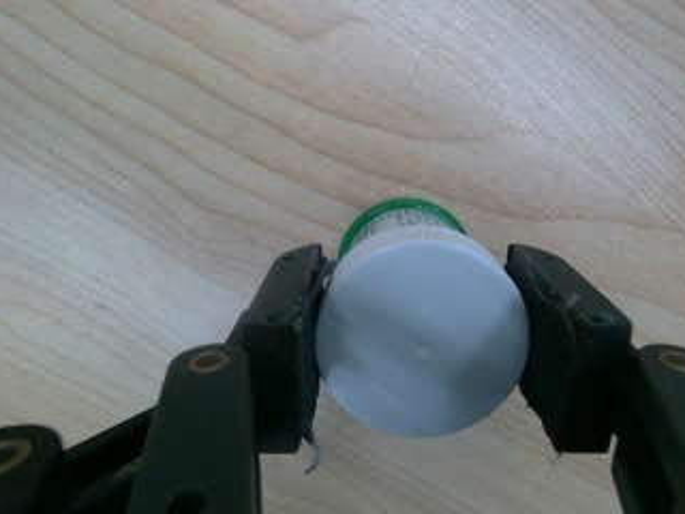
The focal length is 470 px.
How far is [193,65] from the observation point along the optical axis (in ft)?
0.415

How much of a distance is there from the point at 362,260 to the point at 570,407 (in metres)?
0.042

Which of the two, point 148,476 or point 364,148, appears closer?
point 148,476

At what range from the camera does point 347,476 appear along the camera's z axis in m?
0.158

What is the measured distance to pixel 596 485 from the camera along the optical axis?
151 millimetres

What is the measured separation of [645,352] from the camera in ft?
0.220

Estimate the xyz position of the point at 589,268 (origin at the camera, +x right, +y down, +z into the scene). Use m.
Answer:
(0.073, 0.003, 0.132)

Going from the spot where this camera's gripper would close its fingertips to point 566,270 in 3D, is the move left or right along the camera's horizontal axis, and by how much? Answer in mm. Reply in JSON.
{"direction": "right", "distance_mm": 25}

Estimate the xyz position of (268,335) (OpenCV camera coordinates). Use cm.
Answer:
(-1.1, 1.2, 7.4)

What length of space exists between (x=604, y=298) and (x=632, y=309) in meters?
0.073

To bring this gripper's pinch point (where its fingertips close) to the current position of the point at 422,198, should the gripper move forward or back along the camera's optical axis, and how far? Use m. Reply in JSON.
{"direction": "forward", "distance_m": 0.019}

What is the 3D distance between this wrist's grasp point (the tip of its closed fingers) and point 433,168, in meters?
0.036

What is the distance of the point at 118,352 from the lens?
152 mm

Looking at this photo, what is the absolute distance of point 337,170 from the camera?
131mm

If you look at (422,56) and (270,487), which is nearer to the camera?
(422,56)

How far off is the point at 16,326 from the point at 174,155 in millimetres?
77

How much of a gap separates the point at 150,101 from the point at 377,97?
0.062 metres

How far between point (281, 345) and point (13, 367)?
128mm

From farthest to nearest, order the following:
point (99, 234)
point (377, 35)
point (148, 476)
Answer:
point (99, 234)
point (377, 35)
point (148, 476)

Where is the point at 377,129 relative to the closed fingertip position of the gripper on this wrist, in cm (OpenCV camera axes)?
(-0.8, -4.1, 1.5)

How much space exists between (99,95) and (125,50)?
0.56 inches

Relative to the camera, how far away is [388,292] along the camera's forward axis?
0.083 metres

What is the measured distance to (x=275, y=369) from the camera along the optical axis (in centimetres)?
7.5

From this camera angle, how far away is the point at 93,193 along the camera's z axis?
5.46 inches

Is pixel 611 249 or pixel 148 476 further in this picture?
pixel 611 249

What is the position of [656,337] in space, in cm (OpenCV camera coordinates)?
(9.7, 2.5, 13.6)

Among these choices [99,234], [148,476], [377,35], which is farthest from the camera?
[99,234]
